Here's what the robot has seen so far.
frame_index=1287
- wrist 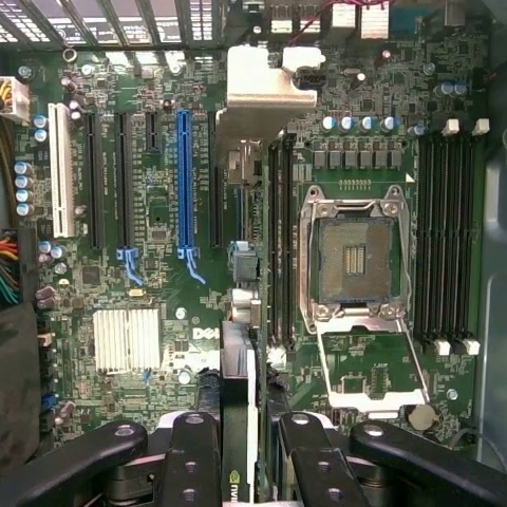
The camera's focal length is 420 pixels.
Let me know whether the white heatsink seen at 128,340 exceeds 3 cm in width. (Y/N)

Y

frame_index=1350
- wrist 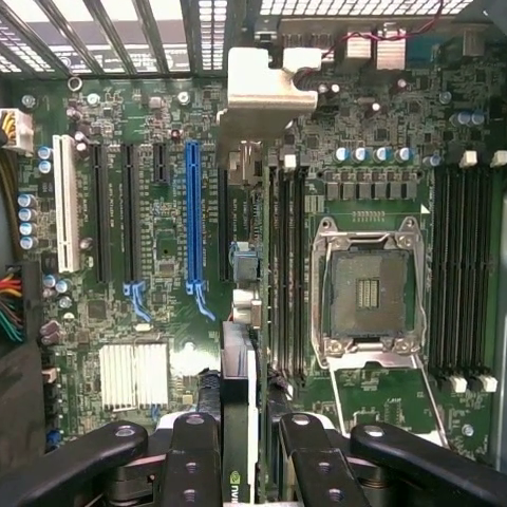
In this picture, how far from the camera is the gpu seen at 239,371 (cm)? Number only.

13.6

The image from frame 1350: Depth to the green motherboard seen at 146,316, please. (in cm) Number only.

26.7

